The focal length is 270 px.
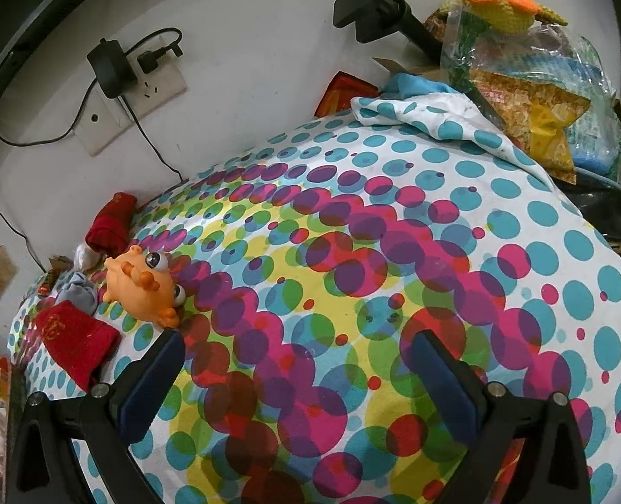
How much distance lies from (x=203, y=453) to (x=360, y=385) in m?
0.09

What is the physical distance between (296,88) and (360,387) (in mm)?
335

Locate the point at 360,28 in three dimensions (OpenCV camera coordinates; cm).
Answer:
(6.3, -26.4, 23.4)

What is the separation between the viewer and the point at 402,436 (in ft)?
0.29

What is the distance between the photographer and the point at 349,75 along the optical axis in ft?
0.96

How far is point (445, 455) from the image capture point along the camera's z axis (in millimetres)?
77

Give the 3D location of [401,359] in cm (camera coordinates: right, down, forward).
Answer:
(4.3, 5.0, 11.4)

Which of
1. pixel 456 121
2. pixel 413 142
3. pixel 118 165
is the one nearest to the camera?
pixel 456 121

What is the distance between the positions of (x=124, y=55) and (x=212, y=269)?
0.28 m

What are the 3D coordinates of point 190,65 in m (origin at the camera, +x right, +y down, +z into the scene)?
(-0.141, -0.226, 0.245)

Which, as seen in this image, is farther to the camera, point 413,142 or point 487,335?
point 413,142

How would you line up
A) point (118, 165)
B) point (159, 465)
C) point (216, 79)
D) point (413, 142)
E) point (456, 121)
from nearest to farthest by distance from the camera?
point (159, 465) < point (456, 121) < point (413, 142) < point (216, 79) < point (118, 165)

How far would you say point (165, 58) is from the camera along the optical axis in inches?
8.79

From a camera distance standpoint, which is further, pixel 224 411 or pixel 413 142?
pixel 413 142

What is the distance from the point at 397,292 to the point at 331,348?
4.6cm

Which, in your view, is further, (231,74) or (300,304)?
(231,74)

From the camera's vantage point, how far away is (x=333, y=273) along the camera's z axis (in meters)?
0.16

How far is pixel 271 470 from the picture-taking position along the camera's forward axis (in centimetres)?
9.4

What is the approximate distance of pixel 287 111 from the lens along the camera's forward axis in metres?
0.32

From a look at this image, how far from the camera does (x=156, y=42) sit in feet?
0.68

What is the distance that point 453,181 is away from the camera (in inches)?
6.97

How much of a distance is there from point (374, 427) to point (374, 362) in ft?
0.10

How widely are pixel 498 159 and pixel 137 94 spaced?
39.4 cm
